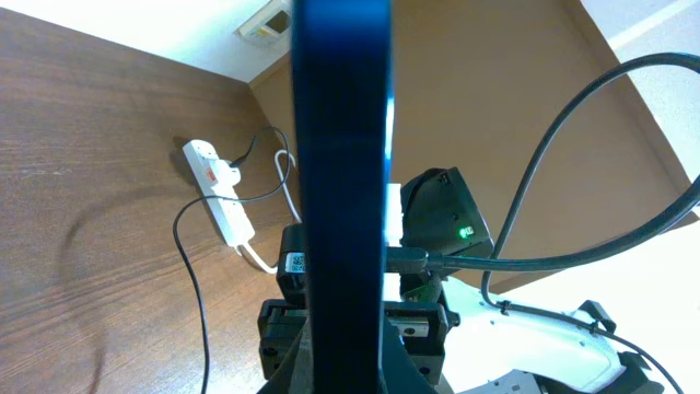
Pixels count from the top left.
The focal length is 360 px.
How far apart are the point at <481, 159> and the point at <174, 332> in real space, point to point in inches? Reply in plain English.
distance from the point at <481, 159> to the point at <174, 332> is roughly 28.4 inches

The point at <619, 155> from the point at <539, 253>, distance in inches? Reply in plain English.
In the real scene, the point at <619, 155> and the point at <539, 253> are separated by 10.7 inches, point to point.

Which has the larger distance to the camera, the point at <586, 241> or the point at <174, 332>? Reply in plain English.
Seen from the camera, of the point at <586, 241> and the point at <174, 332> the further one is the point at <586, 241>.

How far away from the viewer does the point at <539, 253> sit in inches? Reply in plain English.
The point at <539, 253> lies at roughly 33.2 inches from the camera.

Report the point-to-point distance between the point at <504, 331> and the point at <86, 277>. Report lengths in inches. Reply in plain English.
The straight-line distance between the point at <504, 331> and the point at <86, 277> is 17.2 inches.

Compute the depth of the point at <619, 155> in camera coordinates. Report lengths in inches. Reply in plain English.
Seen from the camera, the point at <619, 155> lies at a depth of 30.0 inches.

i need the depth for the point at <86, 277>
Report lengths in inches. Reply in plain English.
The point at <86, 277> lies at roughly 15.5 inches from the camera.

